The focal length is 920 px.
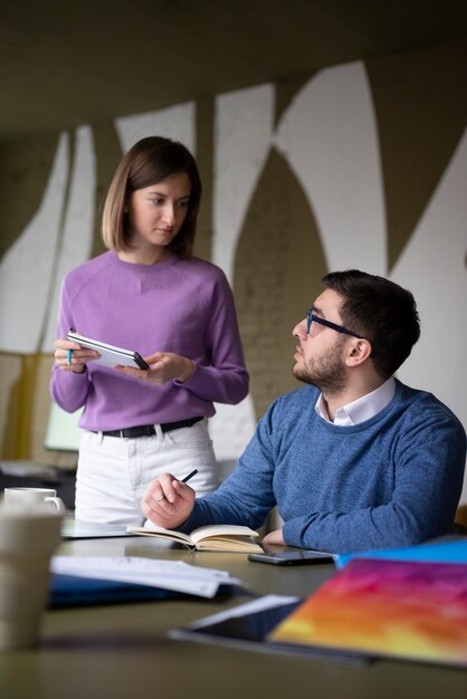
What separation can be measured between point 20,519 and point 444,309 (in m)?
4.37

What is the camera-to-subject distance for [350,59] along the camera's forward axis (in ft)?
17.6

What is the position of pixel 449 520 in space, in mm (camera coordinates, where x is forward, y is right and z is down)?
(1635, 384, 304)

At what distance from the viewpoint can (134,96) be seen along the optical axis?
20.1ft

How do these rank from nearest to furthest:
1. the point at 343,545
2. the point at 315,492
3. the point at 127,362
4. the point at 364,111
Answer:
1. the point at 343,545
2. the point at 315,492
3. the point at 127,362
4. the point at 364,111

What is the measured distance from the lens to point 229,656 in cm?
79

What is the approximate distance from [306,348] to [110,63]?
13.2 feet

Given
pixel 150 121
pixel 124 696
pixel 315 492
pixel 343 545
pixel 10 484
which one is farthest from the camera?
pixel 150 121

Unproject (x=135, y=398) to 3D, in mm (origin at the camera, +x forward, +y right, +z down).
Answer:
(2322, -247, 123)

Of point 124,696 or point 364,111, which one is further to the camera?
point 364,111

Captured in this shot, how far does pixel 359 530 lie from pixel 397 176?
12.8 feet

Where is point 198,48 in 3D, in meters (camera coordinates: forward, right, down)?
(5.29, -0.20, -1.73)

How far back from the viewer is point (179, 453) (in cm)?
228

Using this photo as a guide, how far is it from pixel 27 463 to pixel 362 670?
14.8 ft

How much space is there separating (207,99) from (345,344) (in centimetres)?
443

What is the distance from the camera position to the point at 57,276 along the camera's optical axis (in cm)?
672

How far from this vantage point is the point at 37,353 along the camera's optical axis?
679cm

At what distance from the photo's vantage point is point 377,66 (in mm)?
5297

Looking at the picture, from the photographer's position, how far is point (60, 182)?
6.81 m

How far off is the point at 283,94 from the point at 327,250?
1.08 meters

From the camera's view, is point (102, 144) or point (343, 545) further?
point (102, 144)

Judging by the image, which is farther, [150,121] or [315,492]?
[150,121]

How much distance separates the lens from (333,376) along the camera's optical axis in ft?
6.40
